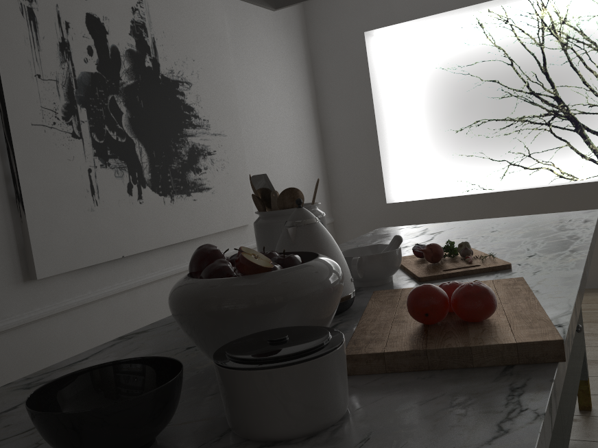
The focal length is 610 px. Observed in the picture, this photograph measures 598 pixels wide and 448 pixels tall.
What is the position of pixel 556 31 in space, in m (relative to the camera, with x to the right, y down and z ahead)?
(1.79, -1.33, 4.16)

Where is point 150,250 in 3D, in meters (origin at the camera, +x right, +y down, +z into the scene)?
(-0.71, 0.13, 2.94)

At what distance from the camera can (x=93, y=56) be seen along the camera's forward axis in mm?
2671

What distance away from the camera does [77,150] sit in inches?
100

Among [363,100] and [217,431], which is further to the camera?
[363,100]

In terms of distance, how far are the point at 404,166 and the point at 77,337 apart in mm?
3022

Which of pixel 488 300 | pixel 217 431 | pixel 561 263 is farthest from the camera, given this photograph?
pixel 561 263

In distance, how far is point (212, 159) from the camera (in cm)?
336

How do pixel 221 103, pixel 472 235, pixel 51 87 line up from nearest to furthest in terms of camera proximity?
pixel 472 235 < pixel 51 87 < pixel 221 103

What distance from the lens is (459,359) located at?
0.80 m

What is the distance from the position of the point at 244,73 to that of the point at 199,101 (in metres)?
0.60

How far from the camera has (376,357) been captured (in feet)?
2.72

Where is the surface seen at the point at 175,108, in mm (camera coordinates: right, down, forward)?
(-629, -591, 3123)

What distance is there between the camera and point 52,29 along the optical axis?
2.49 metres

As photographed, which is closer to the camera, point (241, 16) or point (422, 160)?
point (241, 16)

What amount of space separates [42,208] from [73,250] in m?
0.22

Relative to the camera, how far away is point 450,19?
4483mm

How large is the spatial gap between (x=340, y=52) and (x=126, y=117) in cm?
216

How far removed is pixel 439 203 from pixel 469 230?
2220mm

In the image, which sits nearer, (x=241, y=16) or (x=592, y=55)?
(x=241, y=16)

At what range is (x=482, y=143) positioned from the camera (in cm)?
450

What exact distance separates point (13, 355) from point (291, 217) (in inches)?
61.3

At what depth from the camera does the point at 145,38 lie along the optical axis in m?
2.97
